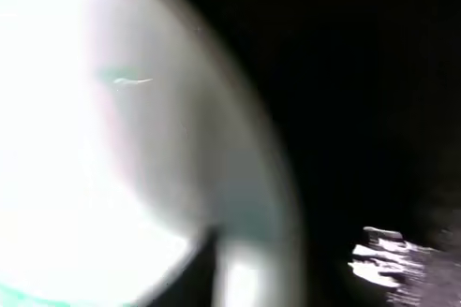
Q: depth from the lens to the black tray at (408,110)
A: Approximately 8.3 centimetres
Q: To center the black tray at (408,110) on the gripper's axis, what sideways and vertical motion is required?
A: Right by 4.2 centimetres, up by 4.3 centimetres
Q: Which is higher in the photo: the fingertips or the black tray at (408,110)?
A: The black tray at (408,110)
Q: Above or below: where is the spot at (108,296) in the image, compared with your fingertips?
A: Below
